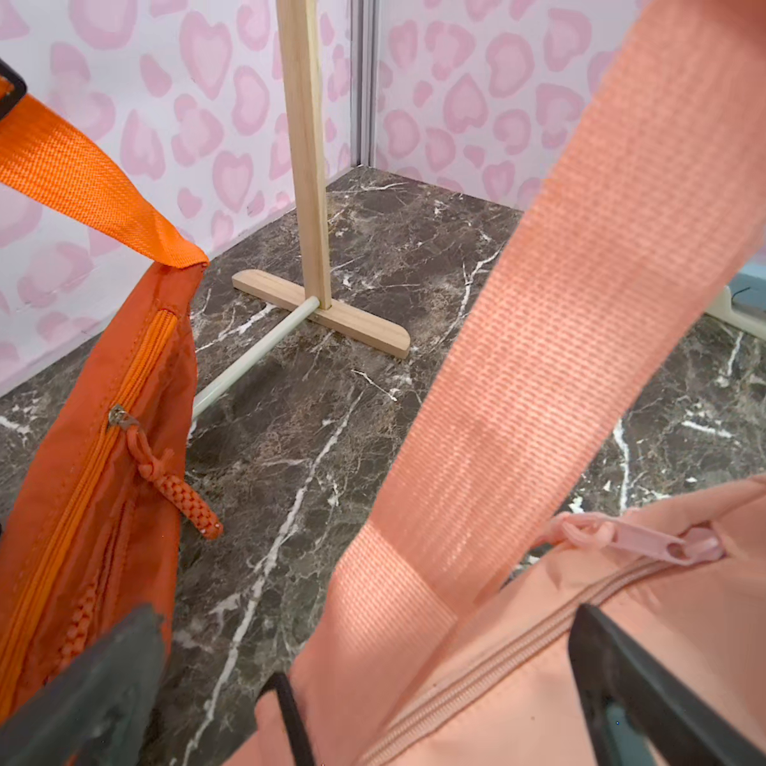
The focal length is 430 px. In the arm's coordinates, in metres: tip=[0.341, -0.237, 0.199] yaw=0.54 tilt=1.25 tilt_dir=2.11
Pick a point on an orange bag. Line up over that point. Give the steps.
Orange bag: pixel (85, 560)
Spot straight below the gripper: (360, 751)
Error right in the picture ≈ -0.142 m
Error up in the picture ≈ 0.064 m
Picture right, in the arm's axes = (cos(yaw), sin(yaw)) = (cos(0.54), sin(0.54)) = (0.858, 0.514)
Picture up, in the arm's axes = (-sin(yaw), cos(yaw)) = (-0.514, 0.858)
Move = error right × picture right + error up × picture up = -0.142 × (0.858, 0.514) + 0.064 × (-0.514, 0.858) = (-0.155, -0.018) m
Goal = tip + move = (0.341, -0.237) + (-0.155, -0.018) = (0.186, -0.255) m
Distance to move = √((-0.155)² + (-0.018)²) = 0.156 m
Already lined up (within 0.02 m)? 0.156 ≥ 0.02, so no
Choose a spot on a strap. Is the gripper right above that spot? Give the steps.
Strap: pixel (42, 145)
Spot straight below the gripper: (360, 751)
Error right in the picture ≈ -0.142 m
Error up in the picture ≈ 0.173 m
Picture right, in the arm's axes = (cos(yaw), sin(yaw)) = (cos(0.54), sin(0.54)) = (0.858, 0.514)
Picture up, in the arm's axes = (-sin(yaw), cos(yaw)) = (-0.514, 0.858)
Move = error right × picture right + error up × picture up = -0.142 × (0.858, 0.514) + 0.173 × (-0.514, 0.858) = (-0.211, 0.075) m
Goal = tip + move = (0.341, -0.237) + (-0.211, 0.075) = (0.130, -0.162) m
Distance to move = √((-0.211)² + 0.075²) = 0.224 m
Lined up (within 0.02 m)? 0.224 ≥ 0.02, so no
